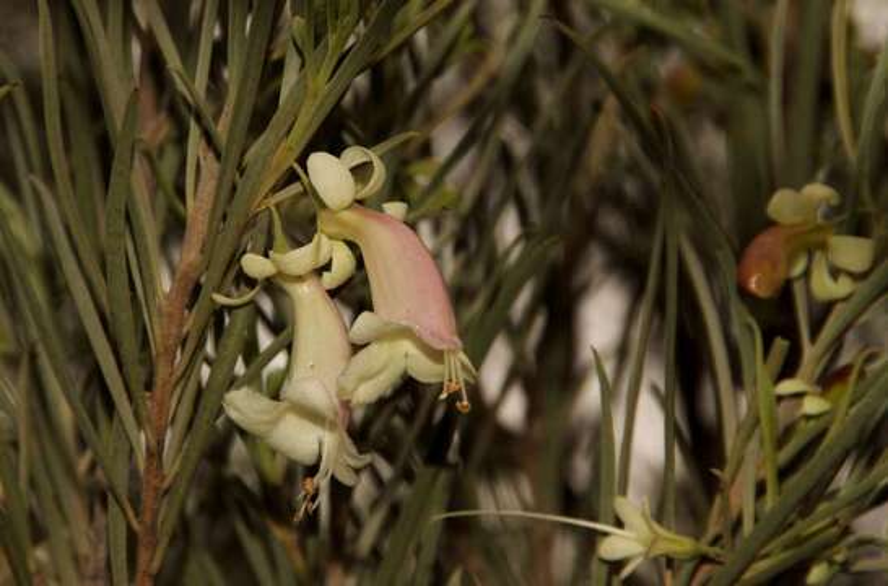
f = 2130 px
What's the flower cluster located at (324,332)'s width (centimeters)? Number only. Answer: 2.4
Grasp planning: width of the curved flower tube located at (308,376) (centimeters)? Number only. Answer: 1.1
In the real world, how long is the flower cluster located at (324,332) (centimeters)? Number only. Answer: 3.4
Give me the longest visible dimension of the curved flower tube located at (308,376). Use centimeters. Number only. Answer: 2.5
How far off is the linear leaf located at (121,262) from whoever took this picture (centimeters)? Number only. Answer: 20.1
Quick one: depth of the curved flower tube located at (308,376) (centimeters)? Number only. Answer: 20.2
